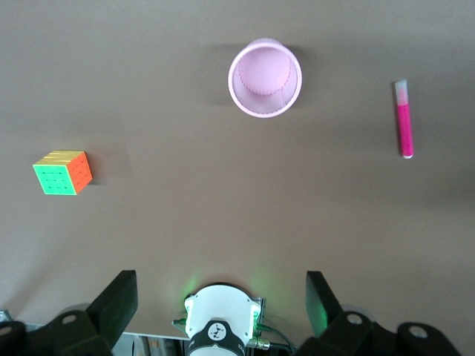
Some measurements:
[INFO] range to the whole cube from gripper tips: 439 mm
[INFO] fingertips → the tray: not in view
